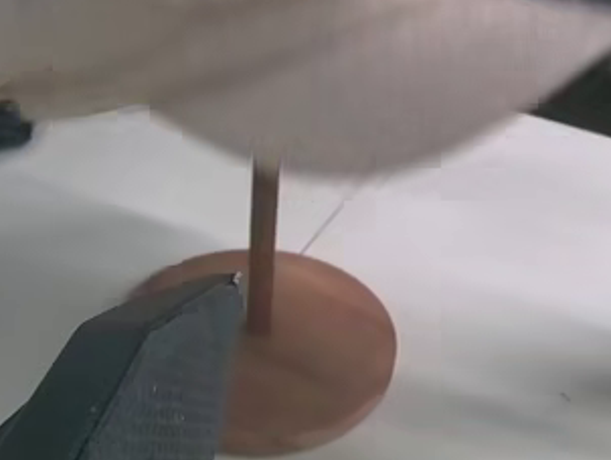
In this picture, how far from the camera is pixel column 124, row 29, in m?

0.229 m.

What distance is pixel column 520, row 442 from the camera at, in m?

0.354 m.

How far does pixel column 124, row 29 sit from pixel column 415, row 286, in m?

0.262 m.

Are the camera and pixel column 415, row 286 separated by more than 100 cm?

No.

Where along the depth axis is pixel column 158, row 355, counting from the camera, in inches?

3.1 in.

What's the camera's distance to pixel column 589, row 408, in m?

0.374 m.

